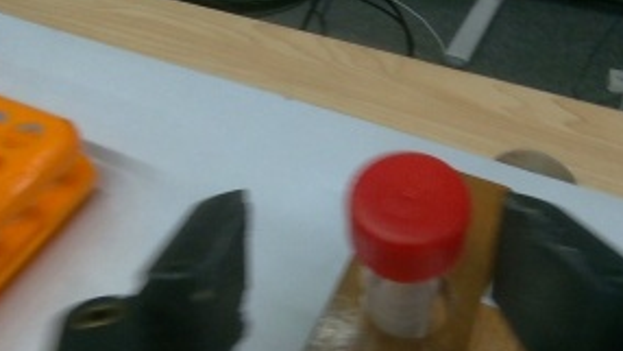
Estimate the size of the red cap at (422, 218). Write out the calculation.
Physical size ≈ 2.1 cm
Edges: (351, 218), (469, 218)
Size in the image = 469 − 351 = 118 px
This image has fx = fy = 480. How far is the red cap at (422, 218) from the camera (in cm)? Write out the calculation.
Depth = focal length × physical size ÷ size in the image = 480 × 2.1 ÷ 118 = 8.5 cm
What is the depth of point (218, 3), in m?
1.45
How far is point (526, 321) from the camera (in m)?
0.08
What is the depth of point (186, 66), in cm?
35.1
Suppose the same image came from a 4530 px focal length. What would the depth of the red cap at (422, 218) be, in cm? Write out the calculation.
Depth = focal length × physical size ÷ size in the image = 4530 × 2.1 ÷ 118 = 80.6 cm
